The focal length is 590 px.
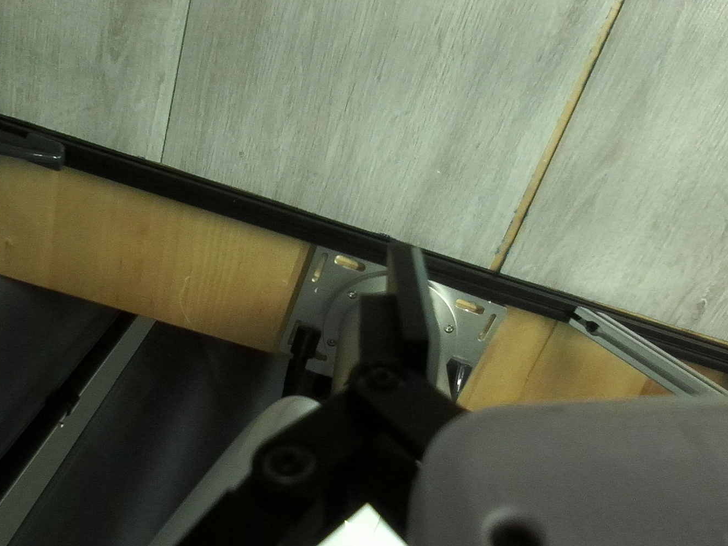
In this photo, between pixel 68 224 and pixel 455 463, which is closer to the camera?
pixel 455 463

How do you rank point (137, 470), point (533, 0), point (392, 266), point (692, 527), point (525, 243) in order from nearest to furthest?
point (692, 527) < point (392, 266) < point (533, 0) < point (525, 243) < point (137, 470)

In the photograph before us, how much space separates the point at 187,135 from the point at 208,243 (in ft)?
0.327

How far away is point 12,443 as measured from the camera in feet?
2.082

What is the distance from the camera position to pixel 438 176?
0.507 m

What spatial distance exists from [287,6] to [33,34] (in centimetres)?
21.0

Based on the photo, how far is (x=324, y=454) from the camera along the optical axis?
0.097 meters

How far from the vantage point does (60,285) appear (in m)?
0.566

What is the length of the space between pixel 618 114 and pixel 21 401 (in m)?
0.658

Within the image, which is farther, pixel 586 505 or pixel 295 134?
pixel 295 134

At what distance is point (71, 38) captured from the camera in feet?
1.541

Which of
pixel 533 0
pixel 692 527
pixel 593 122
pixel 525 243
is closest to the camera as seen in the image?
pixel 692 527

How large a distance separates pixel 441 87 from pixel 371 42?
0.066m

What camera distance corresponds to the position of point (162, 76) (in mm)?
480

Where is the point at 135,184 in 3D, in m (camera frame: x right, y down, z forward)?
(-0.199, -0.077, 0.507)

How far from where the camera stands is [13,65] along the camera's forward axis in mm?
480

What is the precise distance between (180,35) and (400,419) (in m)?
0.453

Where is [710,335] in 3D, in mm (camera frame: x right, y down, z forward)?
(322, 58, 558)

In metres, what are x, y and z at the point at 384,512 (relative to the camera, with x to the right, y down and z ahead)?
(0.004, 0.044, 0.109)

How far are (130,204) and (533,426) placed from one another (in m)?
0.512

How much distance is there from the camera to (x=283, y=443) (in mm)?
97

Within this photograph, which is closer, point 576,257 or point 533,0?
point 533,0

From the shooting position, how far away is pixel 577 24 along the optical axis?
453 millimetres
